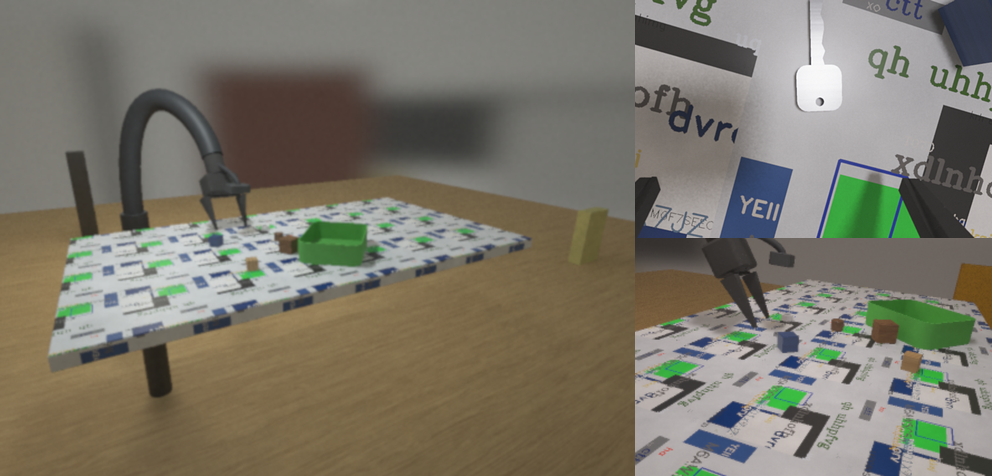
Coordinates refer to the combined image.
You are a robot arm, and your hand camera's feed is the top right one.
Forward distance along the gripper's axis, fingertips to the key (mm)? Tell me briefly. That'd be 34 mm.
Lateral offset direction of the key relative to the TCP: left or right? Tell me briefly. Right.
